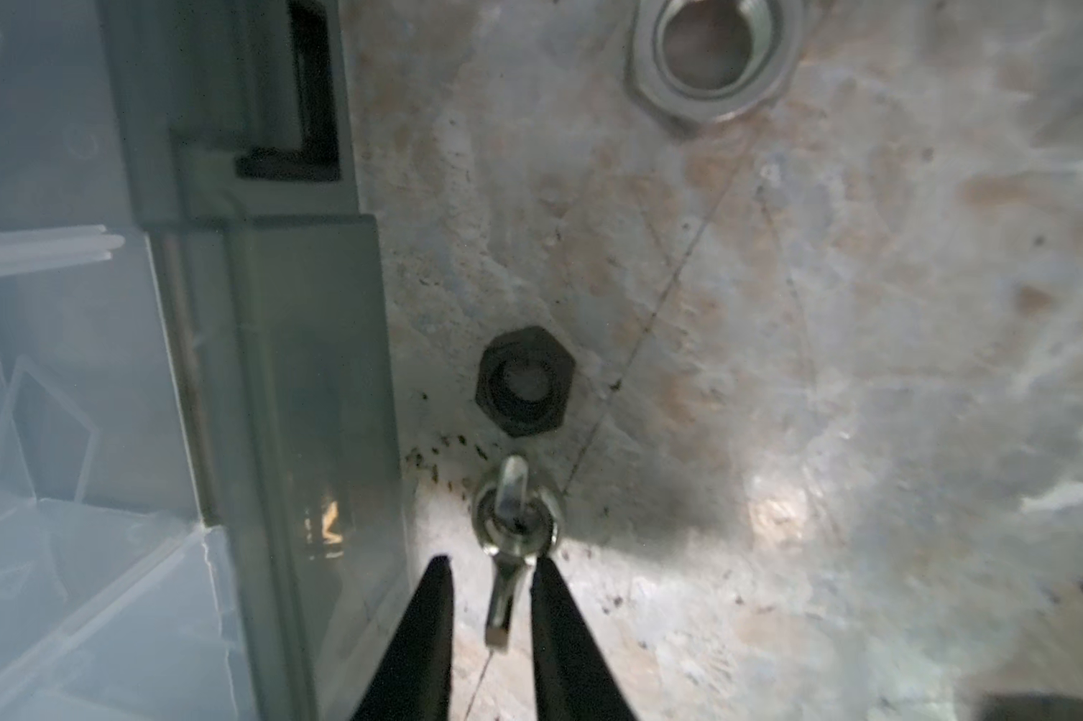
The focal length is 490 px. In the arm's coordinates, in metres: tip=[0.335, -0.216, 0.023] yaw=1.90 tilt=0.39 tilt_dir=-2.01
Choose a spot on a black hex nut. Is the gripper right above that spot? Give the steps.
Black hex nut: at (525, 375)
Where the gripper would land: (500, 543)
Gap right in the image ~ 0.005 m
Gap up in the image ~ 0.035 m
Image right, in the arm's axes = (cos(yaw), sin(yaw)) = (cos(1.90), sin(1.90)) = (-0.323, 0.946)
Image up, in the arm's axes = (-sin(yaw), cos(yaw)) = (-0.946, -0.323)
Move = gap right * image right + gap up * image up = 0.005 * (-0.323, 0.946) + 0.035 * (-0.946, -0.323) = (-0.035, -0.007) m
New position = tip + move = (0.335, -0.216) + (-0.035, -0.007) = (0.300, -0.223) m
Length of the move = sqrt((-0.035)**2 + (-0.007)**2) = 0.036 m
Lined up (within 0.02 m)? 0.036 >= 0.02, so no
